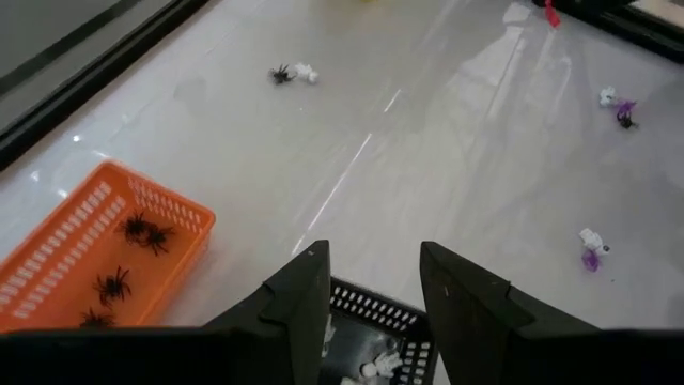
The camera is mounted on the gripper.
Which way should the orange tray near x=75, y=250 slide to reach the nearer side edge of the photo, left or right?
left
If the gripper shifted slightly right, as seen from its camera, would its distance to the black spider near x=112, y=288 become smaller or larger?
larger
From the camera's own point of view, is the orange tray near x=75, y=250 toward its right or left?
left
